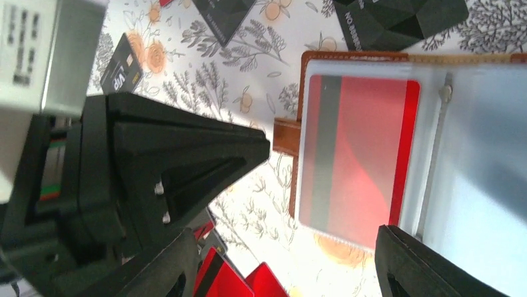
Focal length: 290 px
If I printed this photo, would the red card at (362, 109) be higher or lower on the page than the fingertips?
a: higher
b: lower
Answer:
a
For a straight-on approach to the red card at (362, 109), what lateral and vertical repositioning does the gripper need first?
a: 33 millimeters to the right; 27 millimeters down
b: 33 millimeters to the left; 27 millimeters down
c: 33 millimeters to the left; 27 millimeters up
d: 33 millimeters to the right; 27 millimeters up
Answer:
d
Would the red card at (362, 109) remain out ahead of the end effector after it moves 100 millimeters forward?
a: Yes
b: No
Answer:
b
